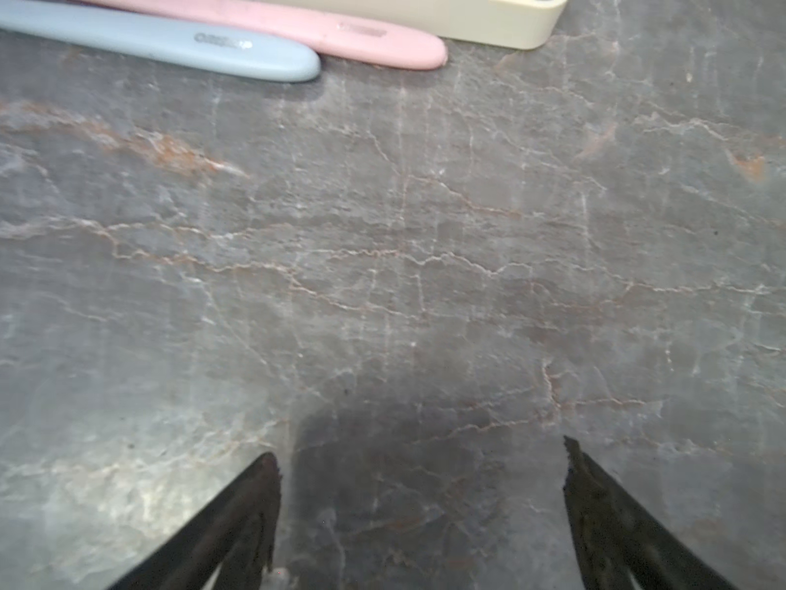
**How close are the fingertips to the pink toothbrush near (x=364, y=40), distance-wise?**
143 mm

